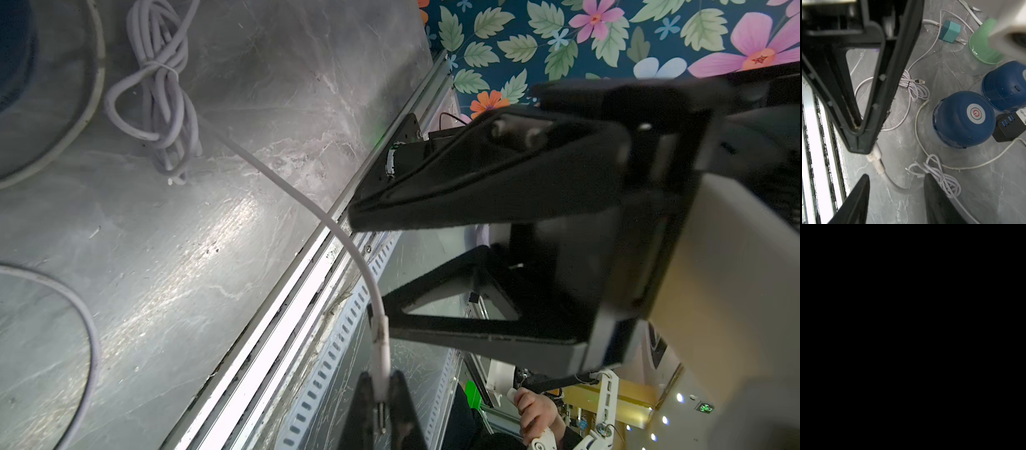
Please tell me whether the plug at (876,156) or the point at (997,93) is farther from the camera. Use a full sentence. From the camera's viewpoint, the farther of the plug at (876,156) and the point at (997,93) is the point at (997,93).
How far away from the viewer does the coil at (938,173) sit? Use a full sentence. The range from the camera to the coil at (938,173) is 28.1 cm.
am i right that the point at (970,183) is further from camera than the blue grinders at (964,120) Yes
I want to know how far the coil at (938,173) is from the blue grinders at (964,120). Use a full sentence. distance from the coil at (938,173) to the blue grinders at (964,120) is roughly 14.0 cm
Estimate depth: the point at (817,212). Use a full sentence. The distance between the lens and the point at (817,212) is 20.0 cm.
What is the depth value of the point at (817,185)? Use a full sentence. The depth of the point at (817,185) is 20.9 cm.
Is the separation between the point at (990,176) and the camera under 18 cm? No
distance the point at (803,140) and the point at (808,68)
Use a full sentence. The straight-line distance between the point at (803,140) and the point at (808,68) is 24.9 cm.
